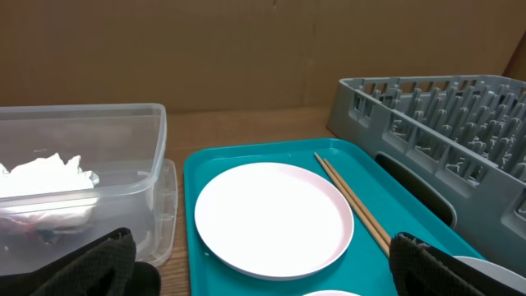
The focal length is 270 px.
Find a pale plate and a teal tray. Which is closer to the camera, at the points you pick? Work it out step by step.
Pale plate: at (274, 222), depth ≈ 32.3 cm
Teal tray: at (357, 275), depth ≈ 27.2 cm
Compare the depths: 27.2 < 32.3
Closer to the camera: teal tray
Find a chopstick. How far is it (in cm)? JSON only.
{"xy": [373, 226], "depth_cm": 33.0}
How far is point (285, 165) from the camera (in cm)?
39.6
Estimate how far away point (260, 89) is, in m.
0.617
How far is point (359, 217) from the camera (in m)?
0.341
